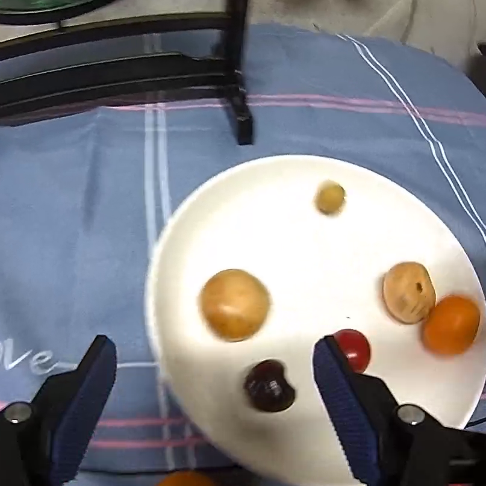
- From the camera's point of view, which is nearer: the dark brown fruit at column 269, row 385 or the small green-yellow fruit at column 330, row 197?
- The dark brown fruit
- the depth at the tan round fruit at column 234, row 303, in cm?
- 21.8 cm
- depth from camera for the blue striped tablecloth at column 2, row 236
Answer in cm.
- 27.6 cm
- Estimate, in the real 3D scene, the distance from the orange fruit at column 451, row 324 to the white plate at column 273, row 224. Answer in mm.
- 156 mm
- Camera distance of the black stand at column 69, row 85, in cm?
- 33.8 cm
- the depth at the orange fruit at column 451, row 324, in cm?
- 21.4 cm
